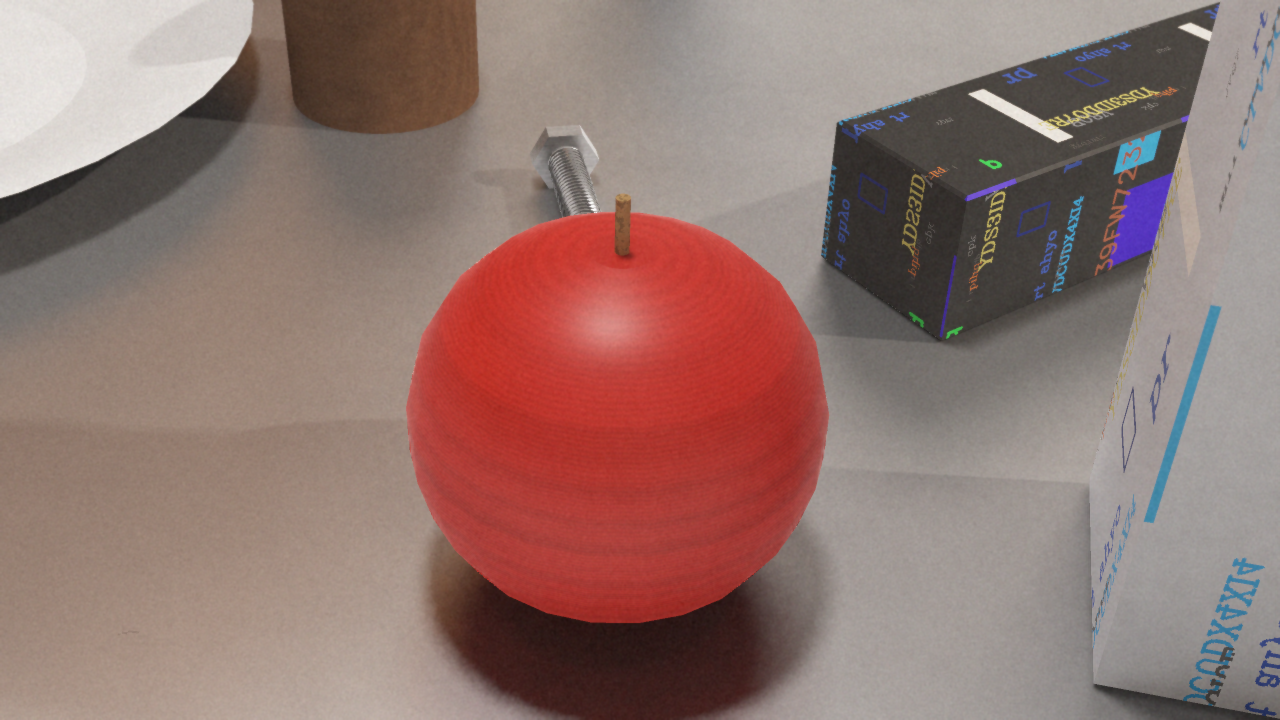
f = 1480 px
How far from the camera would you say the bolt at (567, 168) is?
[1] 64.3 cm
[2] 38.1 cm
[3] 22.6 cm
2
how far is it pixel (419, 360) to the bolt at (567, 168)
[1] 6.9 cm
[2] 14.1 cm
2
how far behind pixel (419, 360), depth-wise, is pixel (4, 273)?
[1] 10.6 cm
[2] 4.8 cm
1
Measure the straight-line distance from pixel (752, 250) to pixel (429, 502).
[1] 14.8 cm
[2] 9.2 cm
1
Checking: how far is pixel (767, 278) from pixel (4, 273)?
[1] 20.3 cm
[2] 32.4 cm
1
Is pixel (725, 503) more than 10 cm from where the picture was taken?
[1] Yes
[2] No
1
